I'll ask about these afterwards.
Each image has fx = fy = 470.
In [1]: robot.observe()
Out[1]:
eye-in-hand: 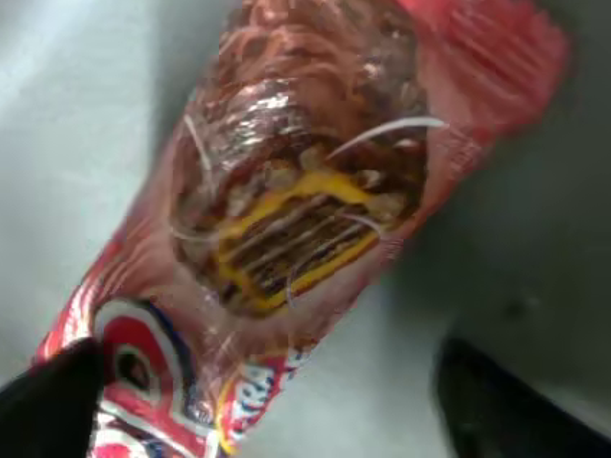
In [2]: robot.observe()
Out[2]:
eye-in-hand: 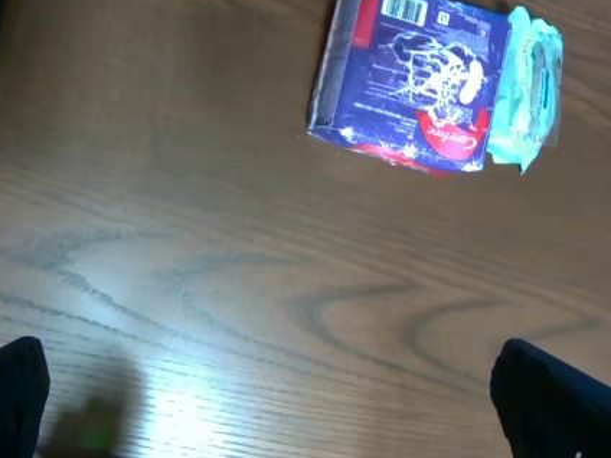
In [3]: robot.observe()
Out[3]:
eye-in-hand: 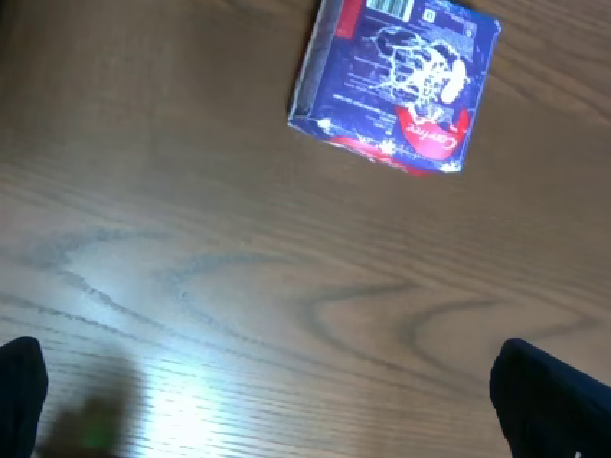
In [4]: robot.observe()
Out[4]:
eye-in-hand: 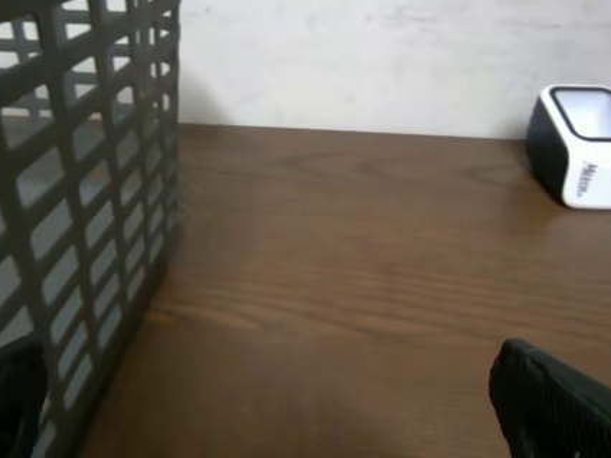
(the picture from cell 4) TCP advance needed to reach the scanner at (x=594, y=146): 33 cm
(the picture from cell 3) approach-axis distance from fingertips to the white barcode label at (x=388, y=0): 28 cm
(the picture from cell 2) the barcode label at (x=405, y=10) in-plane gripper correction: 10 cm to the right / 5 cm up
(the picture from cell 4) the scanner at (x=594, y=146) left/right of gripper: Right
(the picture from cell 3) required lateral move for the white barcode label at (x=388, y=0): Right
